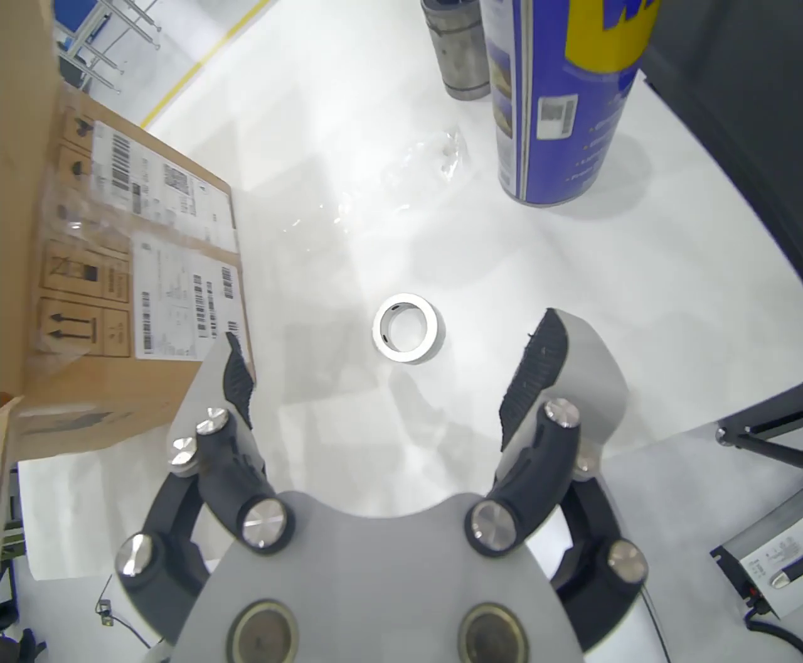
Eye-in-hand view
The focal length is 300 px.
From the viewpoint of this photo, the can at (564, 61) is 9.7 centimeters away.
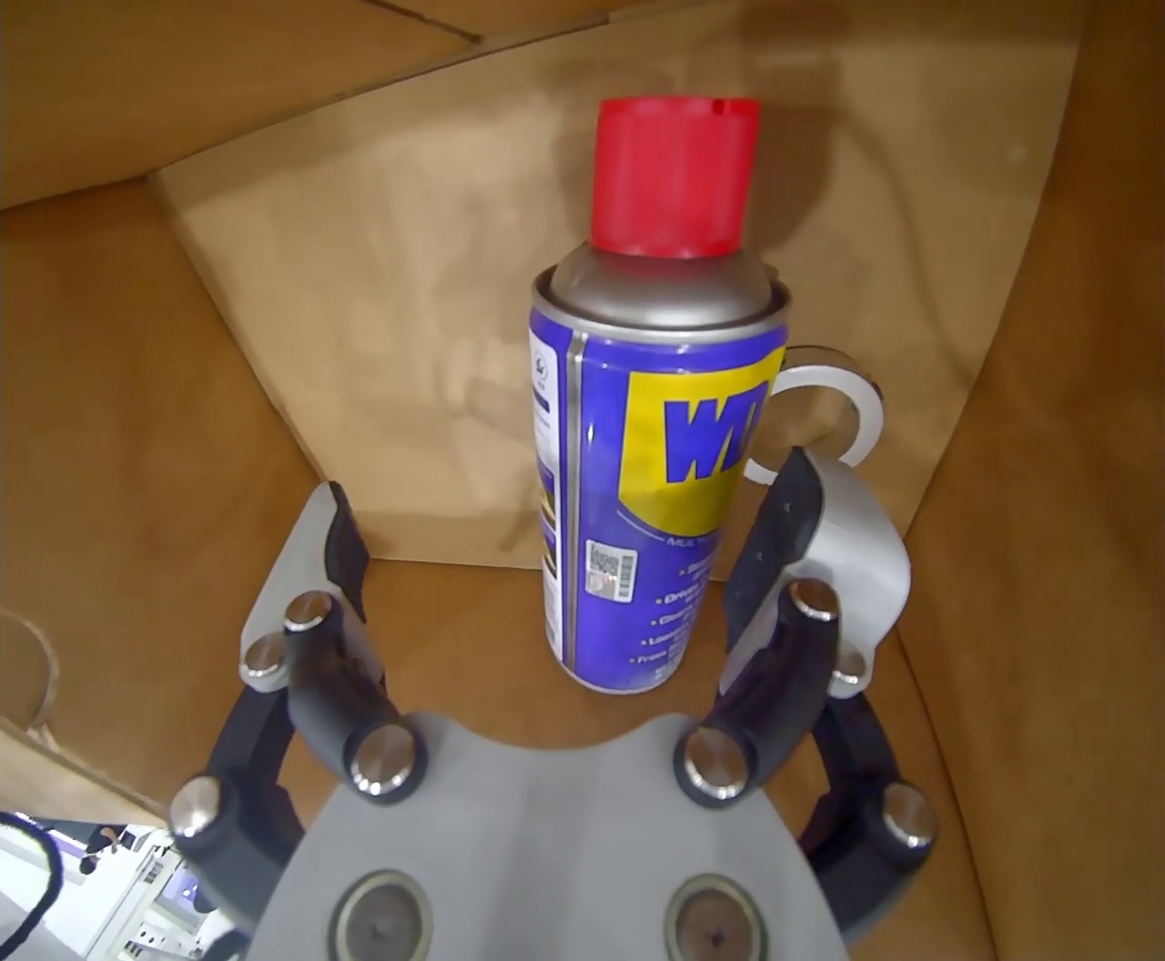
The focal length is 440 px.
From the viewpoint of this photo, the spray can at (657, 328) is 8.8 centimeters away.
